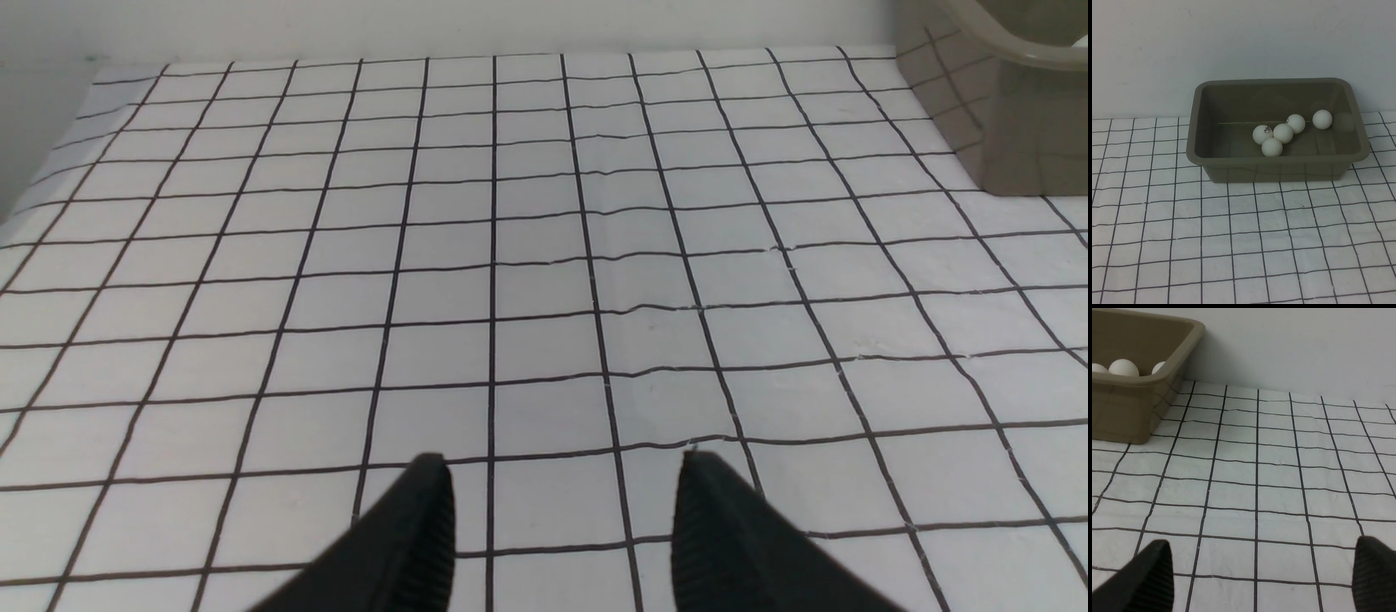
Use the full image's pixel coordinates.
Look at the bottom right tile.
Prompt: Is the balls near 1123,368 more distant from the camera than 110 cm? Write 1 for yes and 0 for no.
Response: 0

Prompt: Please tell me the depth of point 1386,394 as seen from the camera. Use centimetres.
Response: approx. 57.2 cm

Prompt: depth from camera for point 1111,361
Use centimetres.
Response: approx. 57.2 cm

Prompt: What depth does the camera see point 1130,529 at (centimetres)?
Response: approx. 32.8 cm

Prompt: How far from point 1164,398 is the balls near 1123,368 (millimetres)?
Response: approx. 103 mm

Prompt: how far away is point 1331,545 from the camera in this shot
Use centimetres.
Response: approx. 33.0 cm

